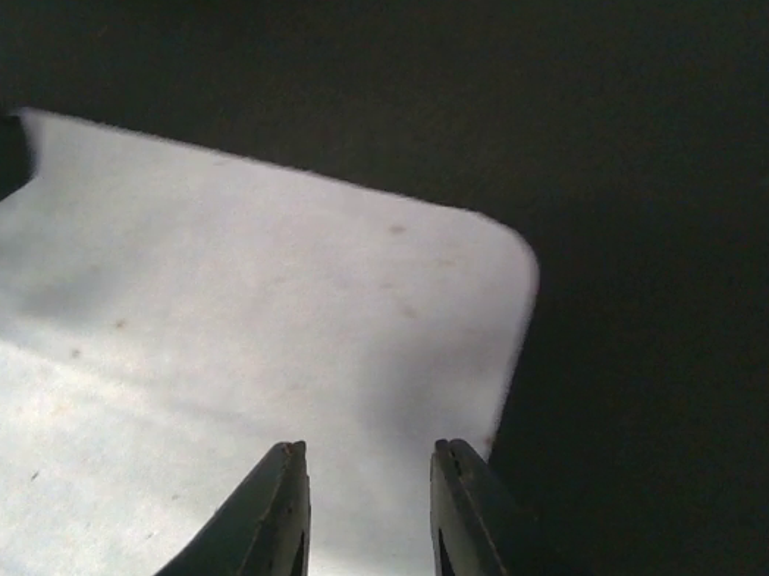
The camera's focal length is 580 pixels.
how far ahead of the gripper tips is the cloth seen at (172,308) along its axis ~0.039 m
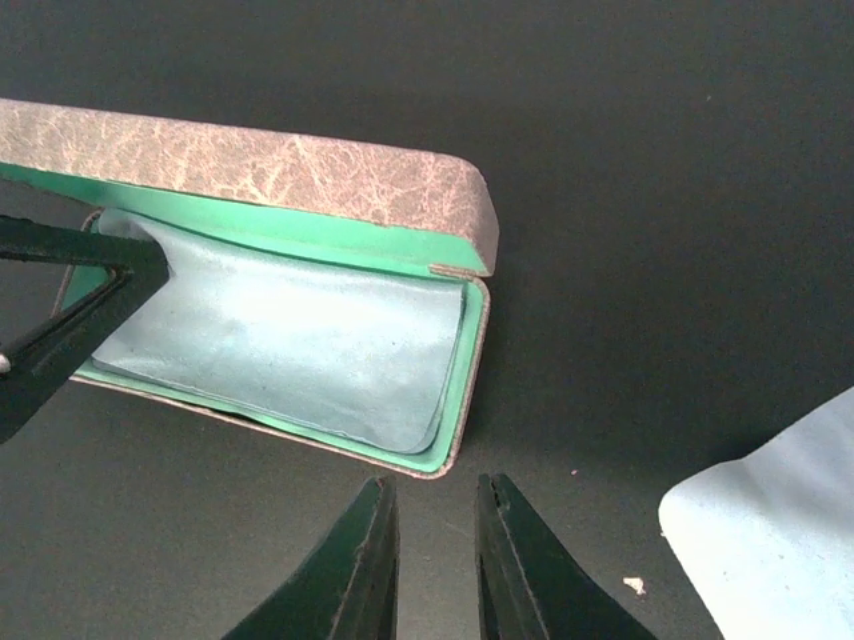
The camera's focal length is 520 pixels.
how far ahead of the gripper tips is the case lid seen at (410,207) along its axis ~0.038 m
